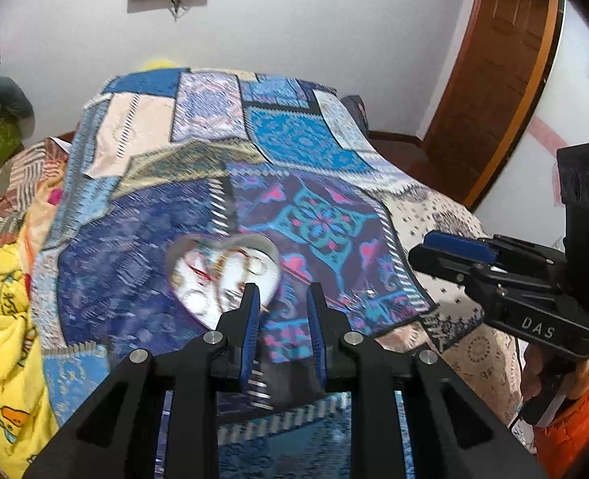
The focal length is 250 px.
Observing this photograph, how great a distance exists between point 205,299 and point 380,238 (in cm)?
21.5

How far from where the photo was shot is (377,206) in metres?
0.320

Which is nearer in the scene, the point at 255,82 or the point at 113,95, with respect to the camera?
the point at 113,95

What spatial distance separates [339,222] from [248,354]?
0.222 m

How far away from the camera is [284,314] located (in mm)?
218

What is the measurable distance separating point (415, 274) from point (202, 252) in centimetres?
24.9

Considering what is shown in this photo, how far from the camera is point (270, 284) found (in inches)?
7.64

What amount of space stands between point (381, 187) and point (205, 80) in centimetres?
54.5

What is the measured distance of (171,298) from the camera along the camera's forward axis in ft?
0.636

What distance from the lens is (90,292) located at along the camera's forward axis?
169 mm

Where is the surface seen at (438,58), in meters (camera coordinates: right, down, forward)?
(1.191, -1.438, 1.341)

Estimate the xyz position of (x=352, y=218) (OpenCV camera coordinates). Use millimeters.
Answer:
(71, -25, 293)

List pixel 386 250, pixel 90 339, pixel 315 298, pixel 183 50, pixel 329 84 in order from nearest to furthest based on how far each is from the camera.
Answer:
1. pixel 315 298
2. pixel 90 339
3. pixel 386 250
4. pixel 183 50
5. pixel 329 84

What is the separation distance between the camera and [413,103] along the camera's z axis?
5.482ft

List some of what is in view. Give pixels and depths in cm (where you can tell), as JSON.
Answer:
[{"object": "patchwork bedspread", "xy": [324, 219], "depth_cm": 28.2}, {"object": "white heart-shaped dish", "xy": [223, 277], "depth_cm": 19.4}, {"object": "wooden door", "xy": [497, 81]}]

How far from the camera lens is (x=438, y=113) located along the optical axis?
65.10 inches

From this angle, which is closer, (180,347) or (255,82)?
(180,347)

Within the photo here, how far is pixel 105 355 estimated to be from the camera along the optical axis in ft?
0.466
